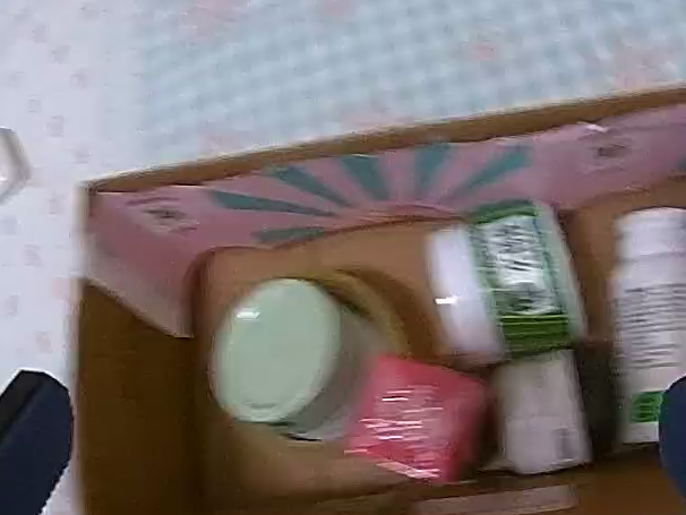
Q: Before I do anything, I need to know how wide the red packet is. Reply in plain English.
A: Something like 4.8 centimeters.
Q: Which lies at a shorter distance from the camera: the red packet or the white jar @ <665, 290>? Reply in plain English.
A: The red packet is closer.
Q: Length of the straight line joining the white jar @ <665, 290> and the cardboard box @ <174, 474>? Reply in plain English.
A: They're about 26.1 centimeters apart.
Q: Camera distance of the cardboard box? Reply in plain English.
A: Roughly 33.5 centimeters.
